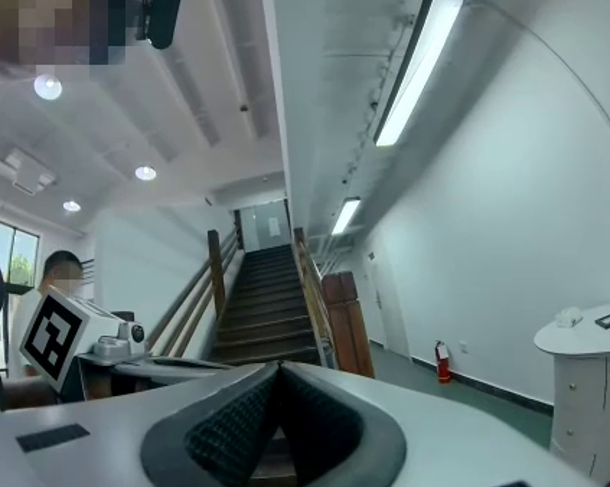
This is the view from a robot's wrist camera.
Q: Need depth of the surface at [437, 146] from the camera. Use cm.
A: 174.1 cm.
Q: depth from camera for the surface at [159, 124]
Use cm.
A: 423.2 cm.
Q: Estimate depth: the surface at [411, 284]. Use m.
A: 2.660 m.
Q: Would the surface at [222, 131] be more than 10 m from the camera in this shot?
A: No.
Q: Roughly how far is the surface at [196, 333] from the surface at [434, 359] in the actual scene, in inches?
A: 110.0 in.
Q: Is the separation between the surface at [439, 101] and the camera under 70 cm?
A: No.
